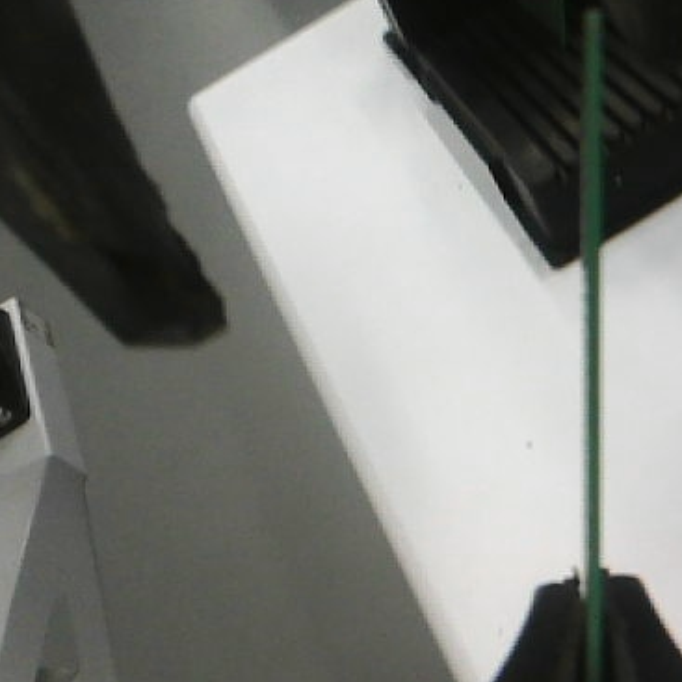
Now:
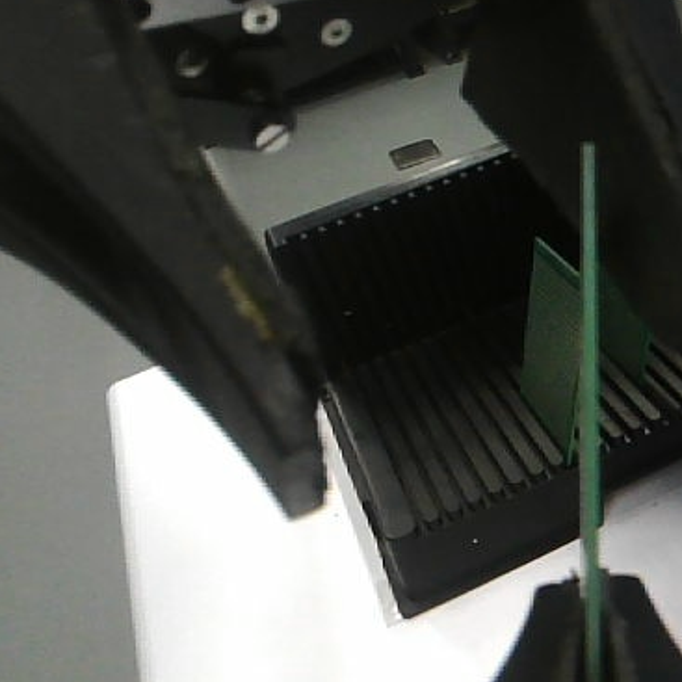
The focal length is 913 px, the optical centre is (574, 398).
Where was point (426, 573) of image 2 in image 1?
[570, 220]
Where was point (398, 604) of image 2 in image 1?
[545, 256]
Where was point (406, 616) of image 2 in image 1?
[555, 266]
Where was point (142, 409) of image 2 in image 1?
[229, 116]
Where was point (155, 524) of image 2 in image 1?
[274, 222]
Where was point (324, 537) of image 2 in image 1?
[451, 210]
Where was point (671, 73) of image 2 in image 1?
out of view
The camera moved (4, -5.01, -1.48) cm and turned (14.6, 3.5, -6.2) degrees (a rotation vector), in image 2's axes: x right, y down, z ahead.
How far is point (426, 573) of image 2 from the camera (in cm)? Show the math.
In image 1: (570, 220)
Lens distortion: small
With the camera's turn undone = (570, 220) rotated by (-14.6, -3.5, 6.2) degrees = (521, 452)
Parallax in y = 452 - 573 = -121 px
Pixels from centre = 452 - 398 = 54 px
Depth = (focal length · move down - pixels from centre · move ahead) / parallax = (913 · (-5.01) - 54 · (-1.48)) / (-121) = (-4574.13 - (-79.92)) / (-121) = -4494.21 / (-121) = 37.1 cm
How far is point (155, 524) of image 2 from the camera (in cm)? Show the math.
In image 1: (274, 222)
Lens distortion: small
With the camera's turn undone = (274, 222) rotated by (-14.6, -3.5, 6.2) degrees = (226, 421)
Parallax in y = 421 - 524 = -103 px
Pixels from centre = 421 - 398 = 23 px
Depth = (focal length · move down - pixels from centre · move ahead) / parallax = (913 · (-5.01) - 23 · (-1.48)) / (-103) = (-4574.13 - (-34.04)) / (-103) = -4540.09 / (-103) = 44.1 cm
